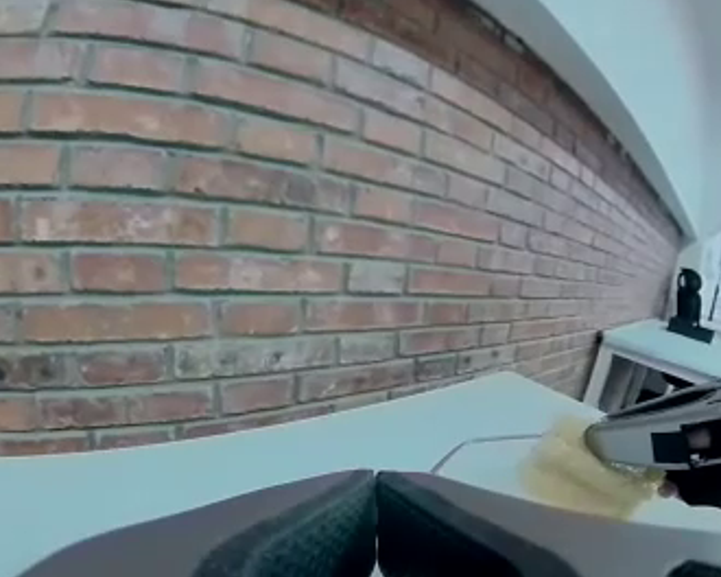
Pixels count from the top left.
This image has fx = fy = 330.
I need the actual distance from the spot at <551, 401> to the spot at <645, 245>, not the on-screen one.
approximately 1.486 meters
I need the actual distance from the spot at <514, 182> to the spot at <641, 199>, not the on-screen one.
approximately 1.090 meters
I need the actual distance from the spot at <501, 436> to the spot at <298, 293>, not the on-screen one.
approximately 0.338 meters
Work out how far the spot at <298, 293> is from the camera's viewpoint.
approximately 0.462 meters
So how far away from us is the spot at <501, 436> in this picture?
approximately 0.386 meters
